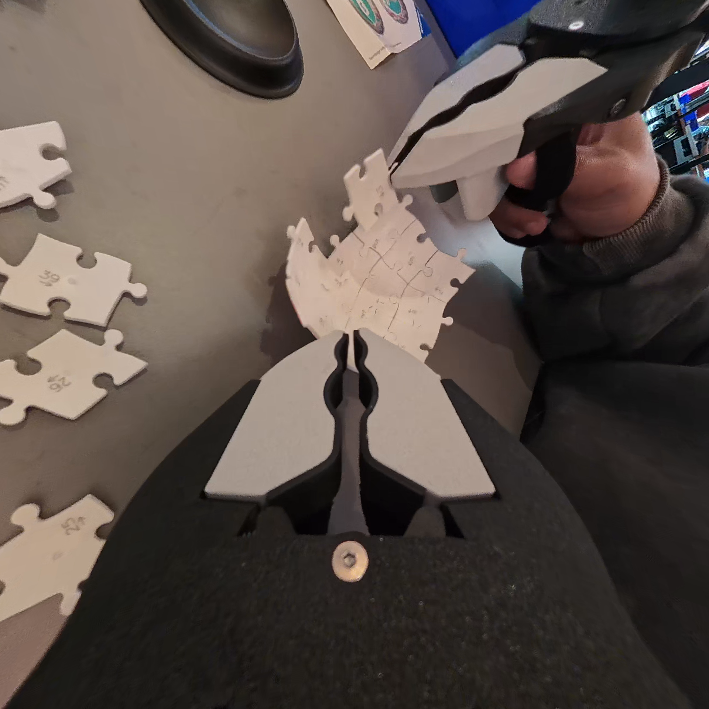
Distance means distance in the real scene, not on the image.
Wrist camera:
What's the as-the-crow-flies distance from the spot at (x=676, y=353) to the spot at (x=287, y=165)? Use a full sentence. The straight-line distance between the spot at (x=676, y=353) and the spot at (x=287, y=165) is 34.5 centimeters.
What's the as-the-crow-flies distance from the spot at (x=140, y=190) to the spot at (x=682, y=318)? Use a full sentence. The straight-line distance between the spot at (x=140, y=190) and the spot at (x=682, y=318) is 37.7 centimeters.
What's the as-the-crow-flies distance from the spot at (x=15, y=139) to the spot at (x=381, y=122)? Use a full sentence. The straight-line distance between the spot at (x=15, y=139) and the spot at (x=381, y=122) is 21.9 centimeters.
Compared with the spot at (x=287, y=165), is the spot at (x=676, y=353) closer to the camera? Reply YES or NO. NO
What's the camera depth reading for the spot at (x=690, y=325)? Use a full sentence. The spot at (x=690, y=325) appears at a camera distance of 24.2 centimeters.
